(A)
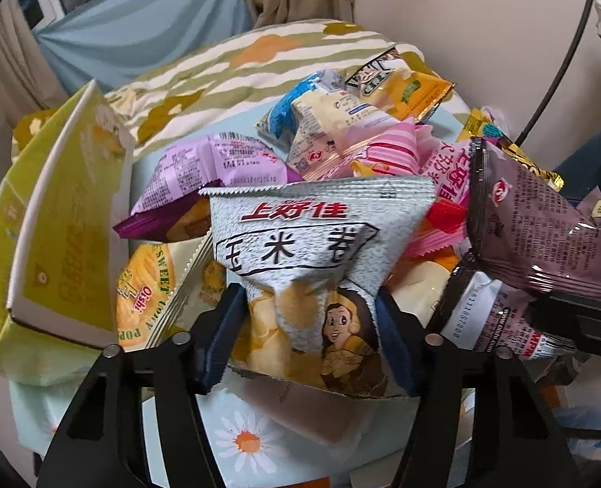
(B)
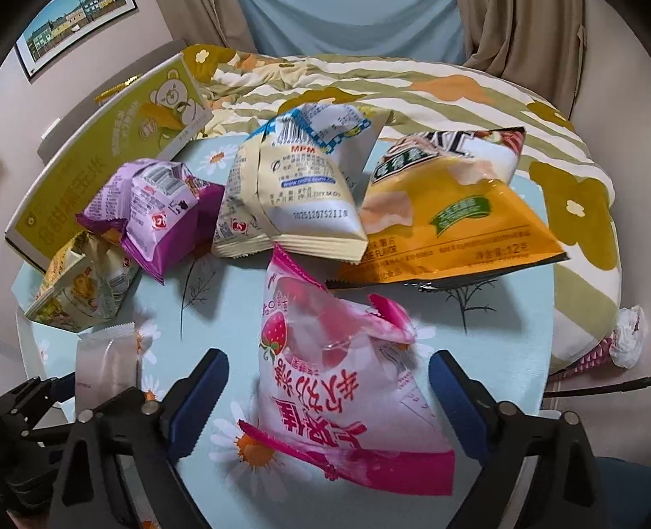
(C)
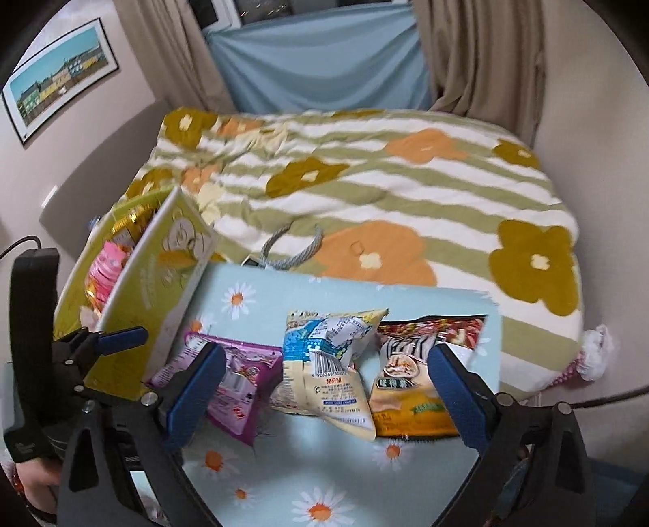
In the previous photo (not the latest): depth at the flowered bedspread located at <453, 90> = 60.6 centimetres
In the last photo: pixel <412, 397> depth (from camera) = 16.9 centimetres
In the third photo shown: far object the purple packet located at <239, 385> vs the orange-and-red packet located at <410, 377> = The purple packet
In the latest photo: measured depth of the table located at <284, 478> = 19.3 centimetres
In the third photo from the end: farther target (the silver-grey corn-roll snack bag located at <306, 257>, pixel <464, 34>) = Pixel <464, 34>
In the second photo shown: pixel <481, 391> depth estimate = 7.0 centimetres
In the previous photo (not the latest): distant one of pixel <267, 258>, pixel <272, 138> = Pixel <267, 258>
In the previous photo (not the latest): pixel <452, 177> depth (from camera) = 10.2 centimetres
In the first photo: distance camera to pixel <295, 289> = 9.0 centimetres
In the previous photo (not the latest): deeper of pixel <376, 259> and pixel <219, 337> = Pixel <219, 337>
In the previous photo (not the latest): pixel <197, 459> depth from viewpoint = 11.3 centimetres
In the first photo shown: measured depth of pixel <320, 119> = 17.9 centimetres
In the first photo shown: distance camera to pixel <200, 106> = 62.4 centimetres
